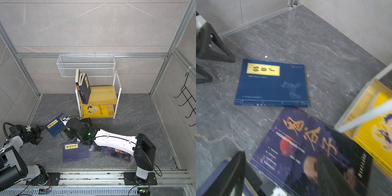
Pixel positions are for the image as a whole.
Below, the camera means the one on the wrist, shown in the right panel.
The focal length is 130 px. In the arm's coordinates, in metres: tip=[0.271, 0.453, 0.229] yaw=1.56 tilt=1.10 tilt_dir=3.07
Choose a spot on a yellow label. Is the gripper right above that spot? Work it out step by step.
Yellow label: pixel (263, 70)
Where the gripper would land: (270, 174)
Gap right in the image ≈ -0.035 m
Gap up in the image ≈ 0.235 m
Image right, in the arm's axes = (cos(yaw), sin(yaw)) = (cos(1.56), sin(1.56)) = (0.011, 1.000)
Image up, in the arm's axes = (-sin(yaw), cos(yaw)) = (-1.000, 0.011)
Move = gap right * image right + gap up * image up = -0.035 * (0.011, 1.000) + 0.235 * (-1.000, 0.011) = (-0.235, -0.032) m
Goal = tip + move = (0.271, 0.453) + (-0.235, -0.032) = (0.036, 0.421) m
Distance to move = sqrt((-0.235)^2 + (-0.032)^2) = 0.237 m
Lined up (within 0.02 m)? 0.237 >= 0.02, so no
